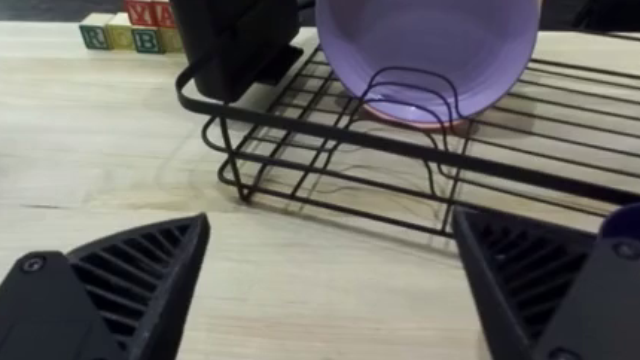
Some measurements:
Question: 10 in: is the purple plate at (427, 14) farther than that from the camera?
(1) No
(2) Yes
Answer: (2)

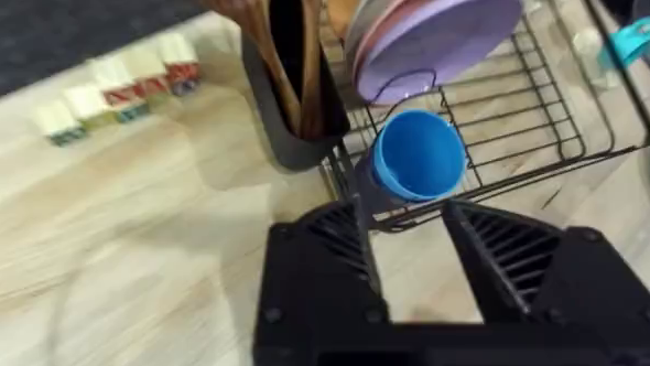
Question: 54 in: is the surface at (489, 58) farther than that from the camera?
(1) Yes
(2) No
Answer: (2)

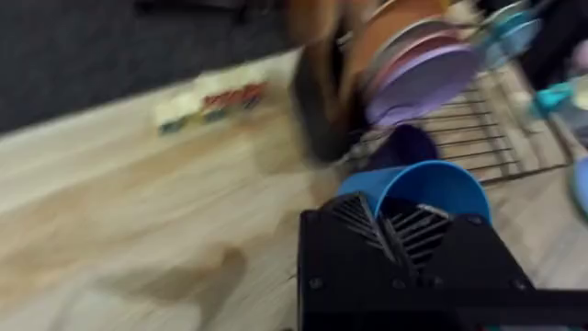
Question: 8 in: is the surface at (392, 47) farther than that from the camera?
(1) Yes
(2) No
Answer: (1)

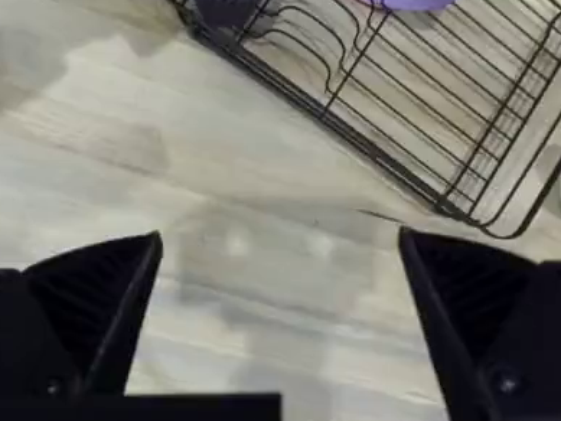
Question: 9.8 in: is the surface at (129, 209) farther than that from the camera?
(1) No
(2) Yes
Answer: (2)

